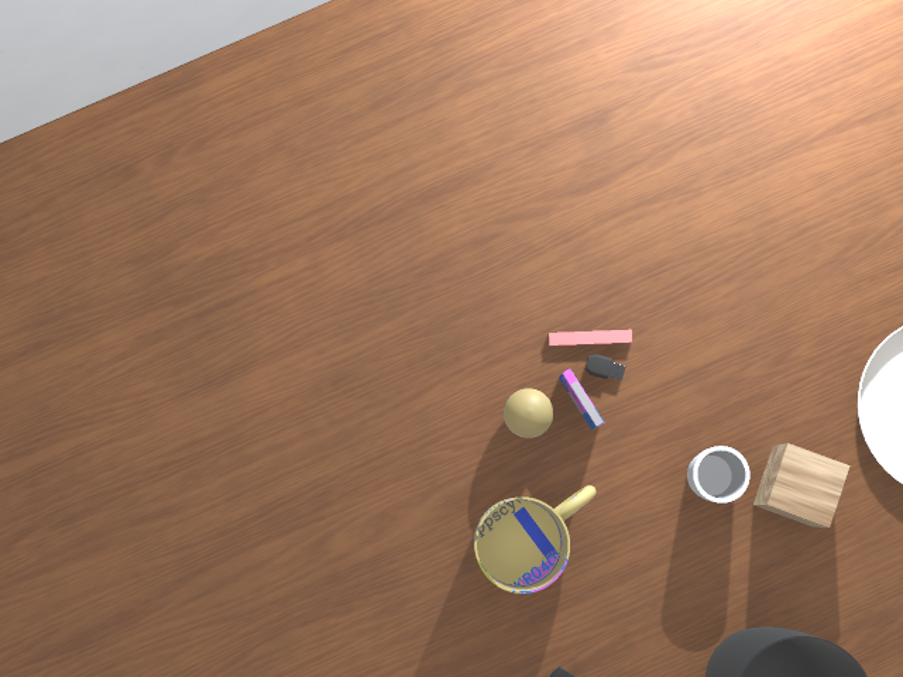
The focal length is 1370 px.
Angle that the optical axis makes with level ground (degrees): 83
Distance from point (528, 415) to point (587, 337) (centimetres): 8.9
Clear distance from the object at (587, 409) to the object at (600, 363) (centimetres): 1.4
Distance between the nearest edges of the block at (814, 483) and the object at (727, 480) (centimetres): 1.7
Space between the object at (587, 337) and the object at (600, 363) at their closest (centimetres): 0.9
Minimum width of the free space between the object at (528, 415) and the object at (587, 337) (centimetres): 4.1
